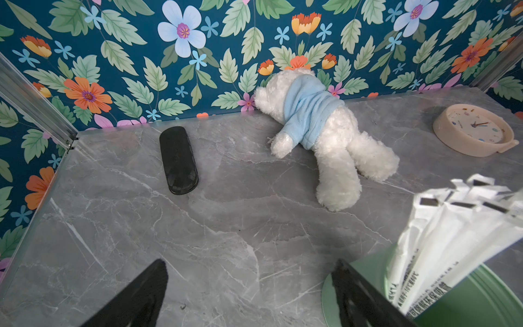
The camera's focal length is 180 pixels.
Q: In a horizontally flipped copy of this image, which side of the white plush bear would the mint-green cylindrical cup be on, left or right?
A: Left
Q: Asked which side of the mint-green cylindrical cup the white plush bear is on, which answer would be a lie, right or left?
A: Right
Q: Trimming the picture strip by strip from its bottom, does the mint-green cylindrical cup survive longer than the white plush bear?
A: No
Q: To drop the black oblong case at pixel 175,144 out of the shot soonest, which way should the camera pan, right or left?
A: Right
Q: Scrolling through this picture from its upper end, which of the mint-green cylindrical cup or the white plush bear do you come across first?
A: The white plush bear
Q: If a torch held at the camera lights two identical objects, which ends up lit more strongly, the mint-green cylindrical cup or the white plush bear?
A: The mint-green cylindrical cup
